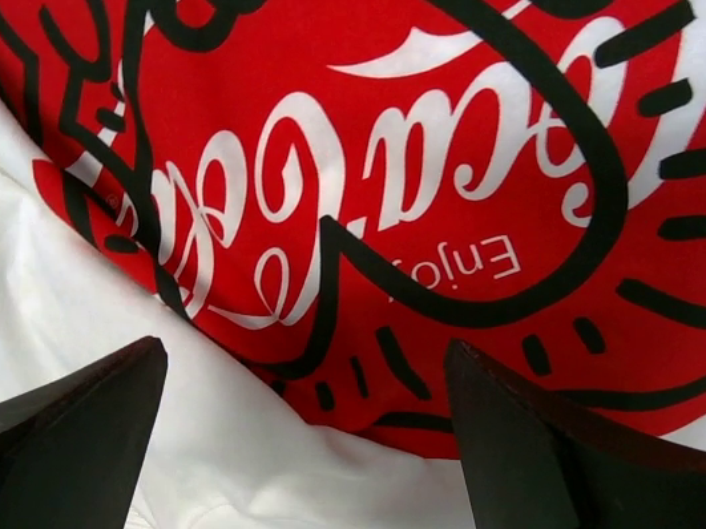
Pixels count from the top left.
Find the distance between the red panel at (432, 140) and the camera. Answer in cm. Estimated at 15.4 centimeters.
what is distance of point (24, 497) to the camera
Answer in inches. The camera is 3.0 inches from point (24, 497).
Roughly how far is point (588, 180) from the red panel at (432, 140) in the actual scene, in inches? Roughly 1.7 inches in a straight line.
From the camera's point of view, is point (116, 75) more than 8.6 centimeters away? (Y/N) Y
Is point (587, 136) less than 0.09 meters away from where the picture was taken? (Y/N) N
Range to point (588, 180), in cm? Depth: 14.5 centimeters.
